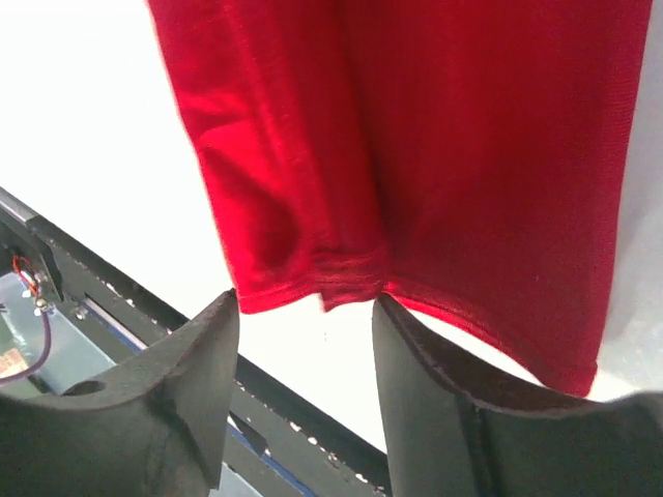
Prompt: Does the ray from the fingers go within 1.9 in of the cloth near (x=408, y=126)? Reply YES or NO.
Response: NO

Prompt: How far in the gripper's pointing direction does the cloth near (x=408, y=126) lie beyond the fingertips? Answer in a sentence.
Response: The gripper's remaining advance to be level with the cloth near (x=408, y=126) is 22 mm.

